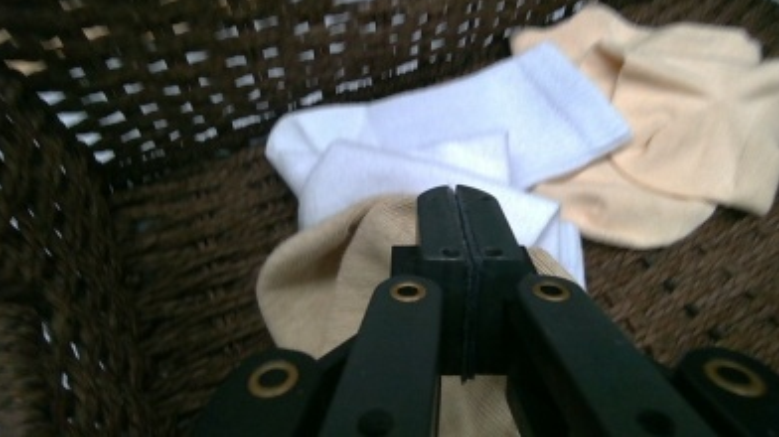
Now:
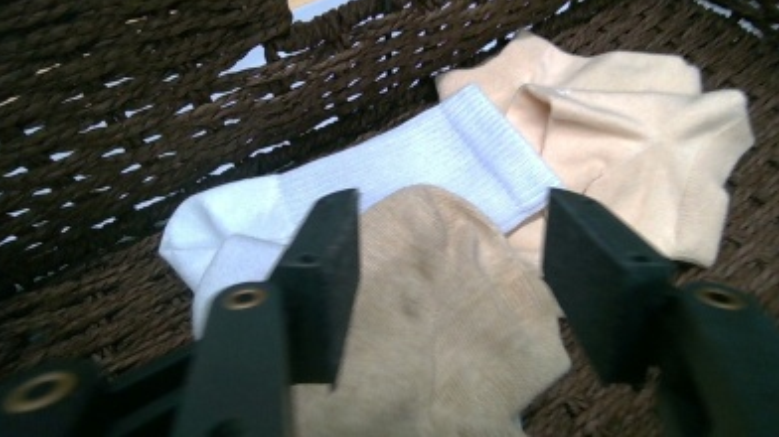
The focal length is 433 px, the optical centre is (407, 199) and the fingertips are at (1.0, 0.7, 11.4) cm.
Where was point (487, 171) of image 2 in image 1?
[560, 116]
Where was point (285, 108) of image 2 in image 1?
[382, 41]
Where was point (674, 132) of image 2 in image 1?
[737, 93]
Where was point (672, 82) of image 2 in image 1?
[735, 53]
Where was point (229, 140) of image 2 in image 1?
[328, 67]
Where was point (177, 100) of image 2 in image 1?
[297, 15]
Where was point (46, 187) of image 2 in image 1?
[176, 85]
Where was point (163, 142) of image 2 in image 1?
[278, 59]
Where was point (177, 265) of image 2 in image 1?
[282, 166]
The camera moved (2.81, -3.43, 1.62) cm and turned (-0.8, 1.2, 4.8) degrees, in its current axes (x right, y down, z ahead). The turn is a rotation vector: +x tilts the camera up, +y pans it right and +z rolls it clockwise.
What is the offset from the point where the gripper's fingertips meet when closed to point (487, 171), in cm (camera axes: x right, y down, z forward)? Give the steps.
Same point in image 1: (560, 116)
Lens distortion: small
With the camera's turn undone = (560, 116) rotated by (0.8, -1.2, -4.8) degrees = (543, 98)
Parallax in y = 98 − 171 = -73 px
Pixels from centre = 98 − 199 = -101 px
Depth = (focal length × move down − pixels from centre × move ahead) / parallax = (433 × (-3.43) − (-101) × 1.62) / (-73) = (-1485.19 − (-163.62)) / (-73) = -1321.57 / (-73) = 18.1 cm
Right of the camera = (x − centre x) × depth / focal length = (487 − 407) × 18.1 / 433 = 3.3 cm
Down from the camera = (y − centre y) × depth / focal length = (171 − 199) × 18.1 / 433 = -1.2 cm
Offset = (right, down, depth) − fingertips = (3.3, -1.2, 18.1) − (1.0, 0.7, 11.4) = (2.3, -1.9, 6.7) cm
Is that point where the fingertips would close? no
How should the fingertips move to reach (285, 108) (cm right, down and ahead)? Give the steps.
Same point in image 1: (382, 41)
Lens distortion: small
With the camera's turn undone = (382, 41) rotated by (0.8, -1.2, -4.8) degrees = (359, 37)
Parallax in x = 359 − 285 = 74 px
Pixels from centre = 359 − 407 = -48 px
Depth = (focal length × move right − pixels from centre × move ahead) / parallax = (433 × 2.81 − (-48) × 1.62) / 74 = (1216.73 − (-77.76)) / 74 = 1294.49 / 74 = 17.5 cm
Right of the camera = (x − centre x) × depth / focal length = (285 − 407) × 17.5 / 433 = -4.9 cm
Down from the camera = (y − centre y) × depth / focal length = (108 − 199) × 17.5 / 433 = -3.7 cm
Offset = (right, down, depth) − fingertips = (-4.9, -3.7, 17.5) − (1.0, 0.7, 11.4) = (-5.9, -4.4, 6.1) cm
Is that point where the fingertips would close? no
